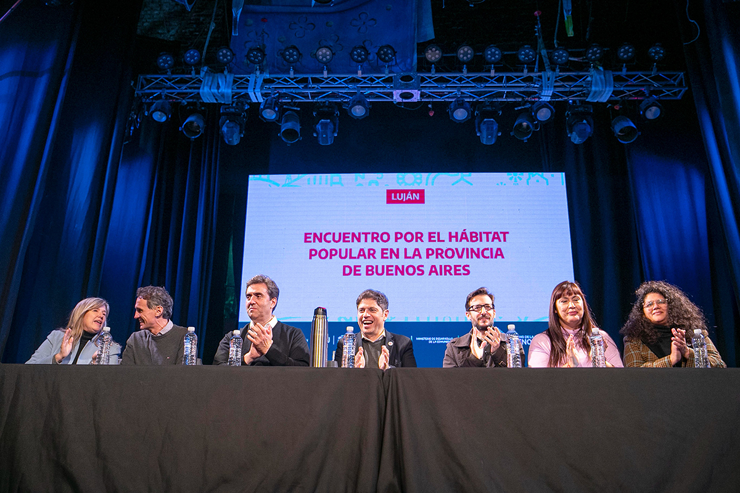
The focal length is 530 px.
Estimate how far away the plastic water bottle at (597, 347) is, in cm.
194.2
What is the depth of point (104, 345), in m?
2.229
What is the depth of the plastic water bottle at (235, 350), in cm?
217.8
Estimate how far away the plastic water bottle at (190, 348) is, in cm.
221.7
